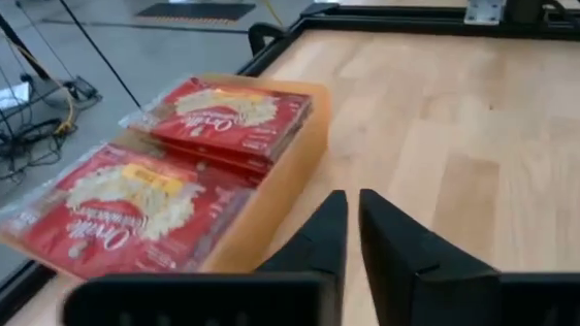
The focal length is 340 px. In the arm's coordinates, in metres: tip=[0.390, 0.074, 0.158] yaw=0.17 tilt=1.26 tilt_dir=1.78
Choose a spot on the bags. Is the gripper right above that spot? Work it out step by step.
Bags: pixel (222, 118)
Spot straight below the gripper: below the picture
Offset right in the picture: about -0.119 m
Offset up in the picture: about 0.205 m
Picture right, in the arm's axes = (cos(yaw), sin(yaw)) = (cos(0.17), sin(0.17)) = (0.986, 0.169)
Picture up, in the arm's axes = (-sin(yaw), cos(yaw)) = (-0.169, 0.986)
Move = offset right * picture right + offset up * picture up = -0.119 * (0.986, 0.169) + 0.205 * (-0.169, 0.986) = (-0.152, 0.182) m
Target = tip + move = (0.390, 0.074) + (-0.152, 0.182) = (0.238, 0.256) m
Length of the move = sqrt((-0.152)^2 + 0.182^2) = 0.237 m
Lined up (within 0.02 m)? 0.237 >= 0.02, so no
